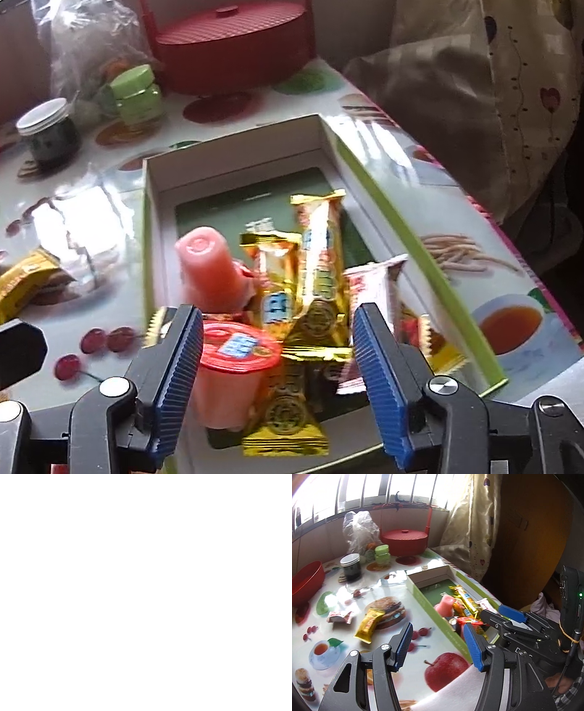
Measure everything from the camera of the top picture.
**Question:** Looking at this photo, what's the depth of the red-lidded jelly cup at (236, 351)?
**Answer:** 154 mm

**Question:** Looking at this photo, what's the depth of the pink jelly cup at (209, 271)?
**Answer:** 197 mm

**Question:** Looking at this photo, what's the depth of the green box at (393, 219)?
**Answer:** 217 mm

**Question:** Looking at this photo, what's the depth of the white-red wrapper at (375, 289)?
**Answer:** 169 mm

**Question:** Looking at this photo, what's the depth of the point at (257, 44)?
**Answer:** 408 mm

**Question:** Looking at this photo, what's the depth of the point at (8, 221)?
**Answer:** 312 mm

